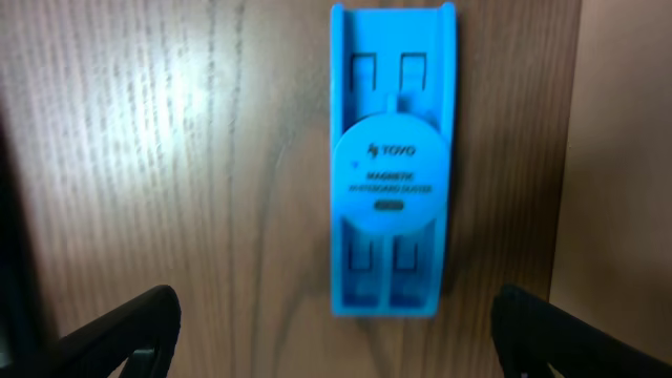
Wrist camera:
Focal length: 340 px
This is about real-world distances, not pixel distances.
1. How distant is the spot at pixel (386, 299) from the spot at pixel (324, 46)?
0.121m
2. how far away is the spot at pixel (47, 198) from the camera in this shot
0.177m
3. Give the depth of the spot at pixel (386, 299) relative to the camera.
0.160m
